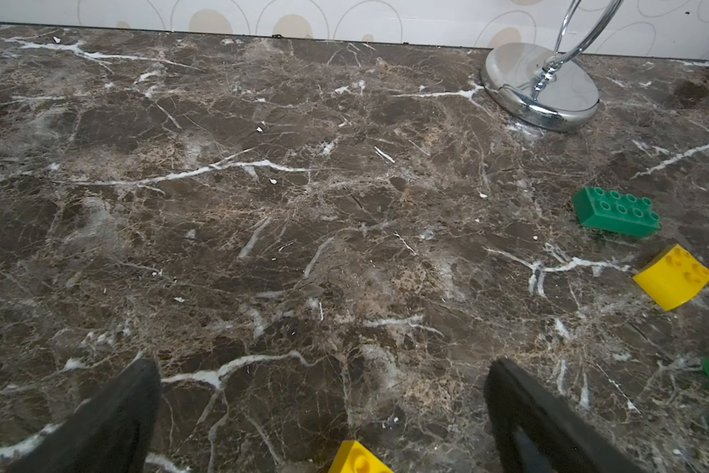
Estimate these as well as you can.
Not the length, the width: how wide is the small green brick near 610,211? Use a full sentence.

The small green brick near 610,211 measures 3.7cm across.

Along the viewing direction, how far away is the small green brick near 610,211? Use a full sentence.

Seen from the camera, the small green brick near 610,211 lies at a depth of 31.1cm.

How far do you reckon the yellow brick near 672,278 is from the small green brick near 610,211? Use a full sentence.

Taking depth into account, the yellow brick near 672,278 and the small green brick near 610,211 are 6.6cm apart.

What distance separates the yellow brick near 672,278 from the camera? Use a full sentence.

Seen from the camera, the yellow brick near 672,278 lies at a depth of 27.8cm.

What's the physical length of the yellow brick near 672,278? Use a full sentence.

The longest side of the yellow brick near 672,278 is approximately 5.0cm.

